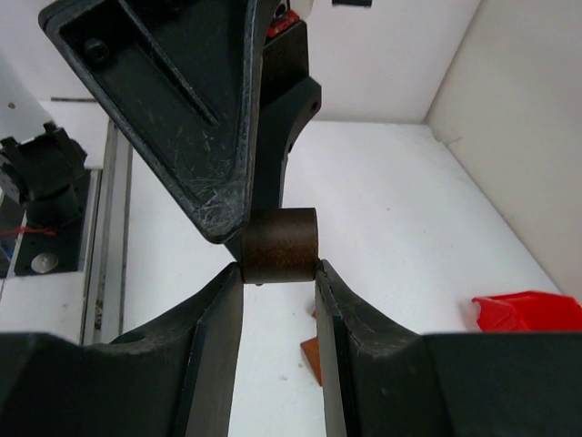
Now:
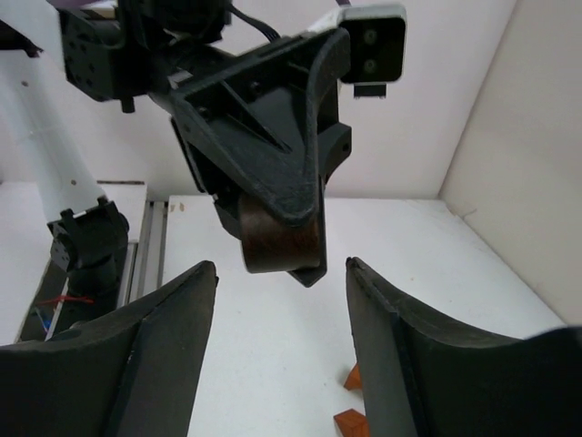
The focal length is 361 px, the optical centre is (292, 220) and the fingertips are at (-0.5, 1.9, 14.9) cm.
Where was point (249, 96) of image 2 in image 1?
[166, 15]
